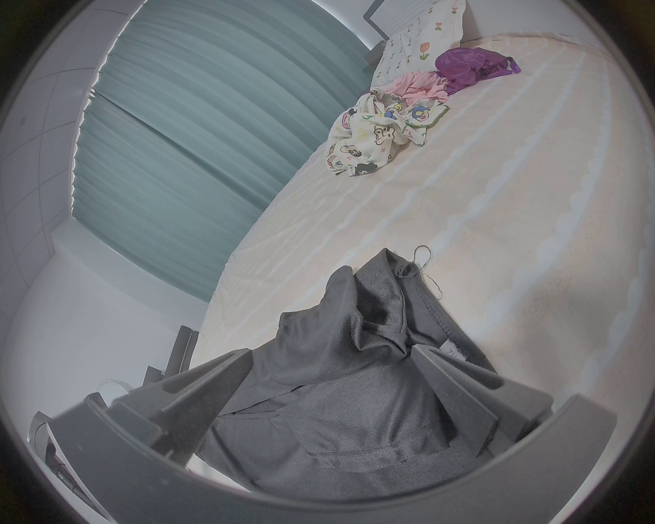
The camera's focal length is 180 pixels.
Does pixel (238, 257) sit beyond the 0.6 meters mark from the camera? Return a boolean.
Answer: true
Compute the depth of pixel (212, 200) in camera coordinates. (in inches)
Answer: 56.1 inches, roughly.
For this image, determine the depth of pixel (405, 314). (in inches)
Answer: The depth is 5.3 inches.
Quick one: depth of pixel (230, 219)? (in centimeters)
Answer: The depth is 157.4 centimeters.
